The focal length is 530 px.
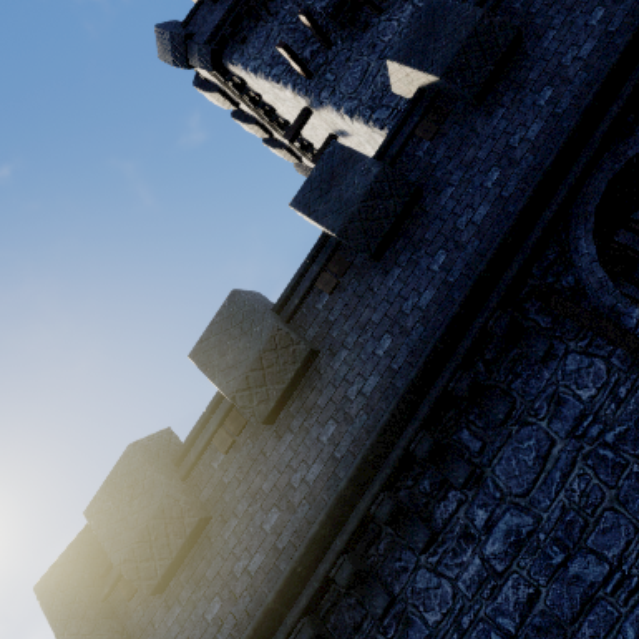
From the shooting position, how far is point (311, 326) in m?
8.70

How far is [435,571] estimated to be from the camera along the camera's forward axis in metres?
7.43

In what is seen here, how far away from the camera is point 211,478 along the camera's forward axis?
9054mm

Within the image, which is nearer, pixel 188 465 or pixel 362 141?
pixel 188 465

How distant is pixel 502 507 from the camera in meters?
7.13

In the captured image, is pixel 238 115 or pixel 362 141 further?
pixel 238 115

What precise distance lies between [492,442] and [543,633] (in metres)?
2.18

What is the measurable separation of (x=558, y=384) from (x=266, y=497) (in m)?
4.55

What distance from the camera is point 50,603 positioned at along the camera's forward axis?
9.56m

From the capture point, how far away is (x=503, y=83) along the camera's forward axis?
778cm

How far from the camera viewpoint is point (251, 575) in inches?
328

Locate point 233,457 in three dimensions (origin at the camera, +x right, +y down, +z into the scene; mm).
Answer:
(-1292, 2089, 8926)

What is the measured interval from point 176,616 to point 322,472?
3129 millimetres

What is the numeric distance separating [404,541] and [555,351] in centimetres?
336

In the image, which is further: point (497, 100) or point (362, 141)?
point (362, 141)

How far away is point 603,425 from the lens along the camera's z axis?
665 cm

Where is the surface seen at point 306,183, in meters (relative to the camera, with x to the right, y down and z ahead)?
(-0.20, -2.30, 8.74)

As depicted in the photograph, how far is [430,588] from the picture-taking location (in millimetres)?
7424

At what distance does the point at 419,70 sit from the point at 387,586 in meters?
7.67

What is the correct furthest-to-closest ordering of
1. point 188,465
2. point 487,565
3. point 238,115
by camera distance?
point 238,115 > point 188,465 > point 487,565

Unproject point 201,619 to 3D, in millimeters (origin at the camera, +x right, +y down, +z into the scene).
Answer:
(-1623, 4248, 8594)

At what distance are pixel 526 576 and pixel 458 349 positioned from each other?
288 cm

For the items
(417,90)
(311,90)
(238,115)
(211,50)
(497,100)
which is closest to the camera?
(497,100)
